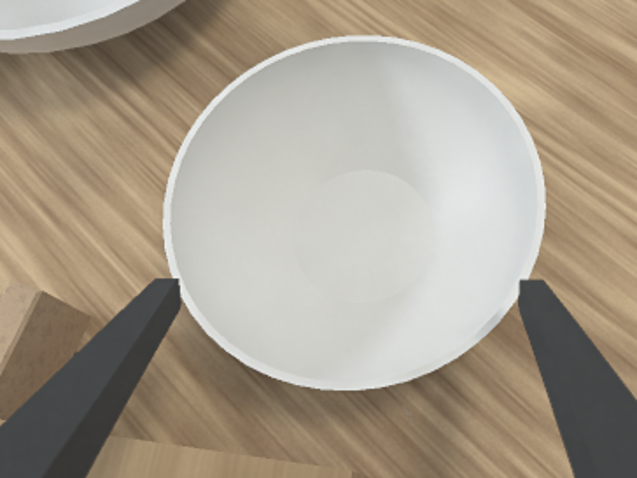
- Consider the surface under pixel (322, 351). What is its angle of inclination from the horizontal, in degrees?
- 44 deg
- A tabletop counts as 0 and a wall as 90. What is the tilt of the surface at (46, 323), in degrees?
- 90 deg
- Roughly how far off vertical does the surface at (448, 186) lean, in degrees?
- 55 deg
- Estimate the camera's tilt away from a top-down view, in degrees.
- 22 deg
